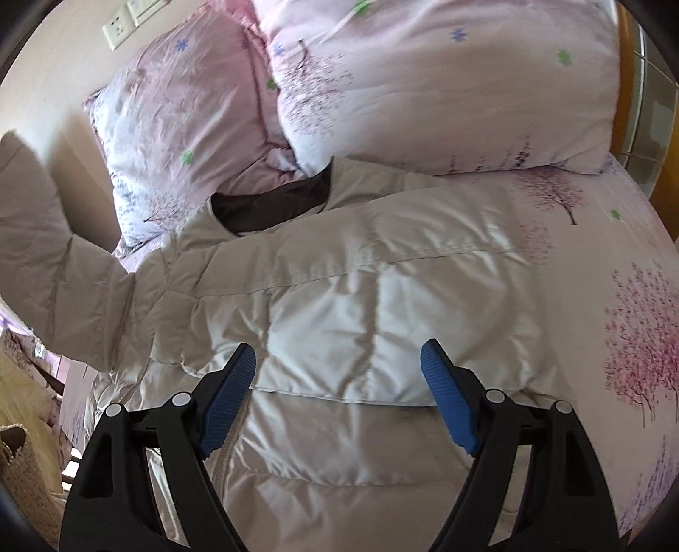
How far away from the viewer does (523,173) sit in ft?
0.939

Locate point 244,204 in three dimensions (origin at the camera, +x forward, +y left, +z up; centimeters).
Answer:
(35.7, 13.9, 10.5)

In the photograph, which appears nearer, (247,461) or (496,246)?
(247,461)

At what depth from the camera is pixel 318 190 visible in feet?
1.038

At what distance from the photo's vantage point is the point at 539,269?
20.8 cm

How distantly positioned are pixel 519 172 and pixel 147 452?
0.558 meters

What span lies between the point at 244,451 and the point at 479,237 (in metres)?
0.237

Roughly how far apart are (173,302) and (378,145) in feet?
0.972

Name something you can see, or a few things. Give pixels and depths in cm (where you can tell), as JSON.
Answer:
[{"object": "bed", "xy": [628, 297]}, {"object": "jacket", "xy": [382, 322], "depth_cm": 16.5}]

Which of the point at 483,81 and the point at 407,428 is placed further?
the point at 483,81

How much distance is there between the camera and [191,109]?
292 mm

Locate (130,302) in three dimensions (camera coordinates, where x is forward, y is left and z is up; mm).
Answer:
(312, 329, -43)

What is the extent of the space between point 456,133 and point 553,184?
6.84 inches

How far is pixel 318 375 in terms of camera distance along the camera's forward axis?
16.4 cm

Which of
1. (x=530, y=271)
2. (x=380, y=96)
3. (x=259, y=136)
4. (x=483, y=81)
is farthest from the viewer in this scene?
(x=259, y=136)

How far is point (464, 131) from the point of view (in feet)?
0.802

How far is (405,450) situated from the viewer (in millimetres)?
122

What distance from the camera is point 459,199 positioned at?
206 mm
